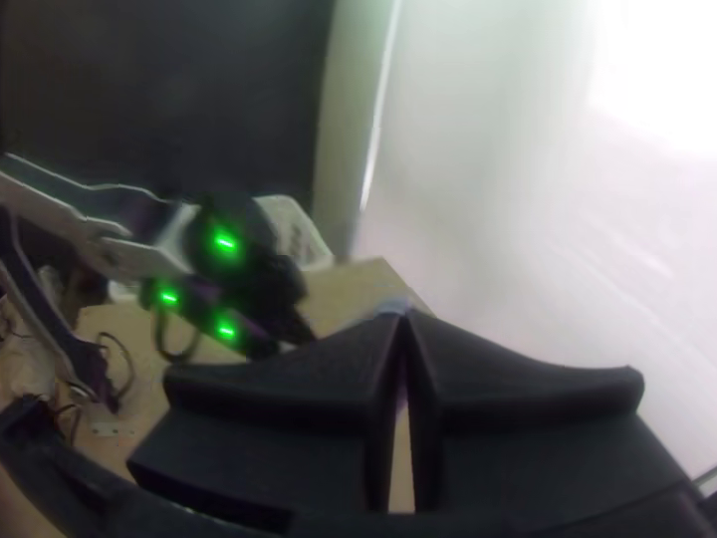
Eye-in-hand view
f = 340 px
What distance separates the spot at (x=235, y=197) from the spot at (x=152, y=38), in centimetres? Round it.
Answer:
140 cm
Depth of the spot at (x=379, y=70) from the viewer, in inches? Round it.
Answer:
38 in
